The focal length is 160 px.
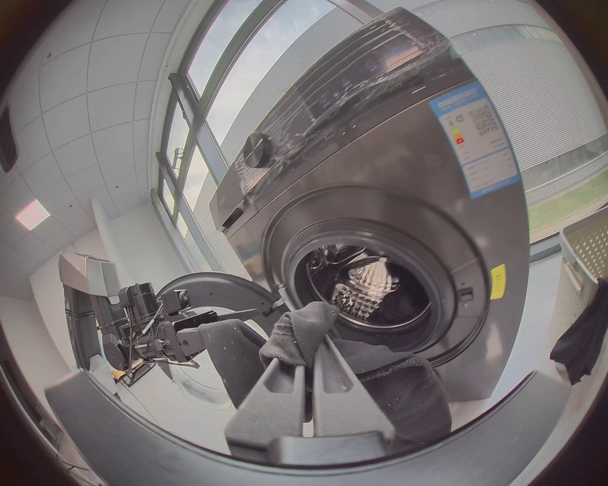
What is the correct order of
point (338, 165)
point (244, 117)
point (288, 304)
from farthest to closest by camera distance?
point (244, 117) → point (288, 304) → point (338, 165)

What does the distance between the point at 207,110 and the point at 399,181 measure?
1.791 m

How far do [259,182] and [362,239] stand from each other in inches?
7.49

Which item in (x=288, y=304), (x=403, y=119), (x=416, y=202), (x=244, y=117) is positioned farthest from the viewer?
(x=244, y=117)

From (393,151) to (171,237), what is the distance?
3789 millimetres

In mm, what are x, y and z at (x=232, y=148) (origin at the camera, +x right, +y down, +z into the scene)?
(-594, -786, 1192)

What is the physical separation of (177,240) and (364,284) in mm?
3527

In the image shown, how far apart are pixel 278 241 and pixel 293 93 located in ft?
0.849

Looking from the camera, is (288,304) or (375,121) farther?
(288,304)

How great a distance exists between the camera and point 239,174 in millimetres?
294

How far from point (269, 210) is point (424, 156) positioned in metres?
0.247

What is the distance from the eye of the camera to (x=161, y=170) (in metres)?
2.069

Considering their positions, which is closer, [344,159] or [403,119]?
[403,119]

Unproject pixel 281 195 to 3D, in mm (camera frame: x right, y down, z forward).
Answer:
(-37, -77, 261)

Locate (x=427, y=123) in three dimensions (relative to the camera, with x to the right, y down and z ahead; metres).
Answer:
(0.121, -0.117, 0.114)

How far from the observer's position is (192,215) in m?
2.256

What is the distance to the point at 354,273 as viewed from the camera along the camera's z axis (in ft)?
2.052

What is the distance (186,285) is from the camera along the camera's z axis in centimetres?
34.5

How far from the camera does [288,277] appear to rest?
0.368 metres

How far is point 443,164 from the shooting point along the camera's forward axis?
0.407ft

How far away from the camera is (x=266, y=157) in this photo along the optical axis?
0.231m

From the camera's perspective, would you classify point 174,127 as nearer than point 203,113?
No

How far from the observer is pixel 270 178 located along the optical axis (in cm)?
25.0
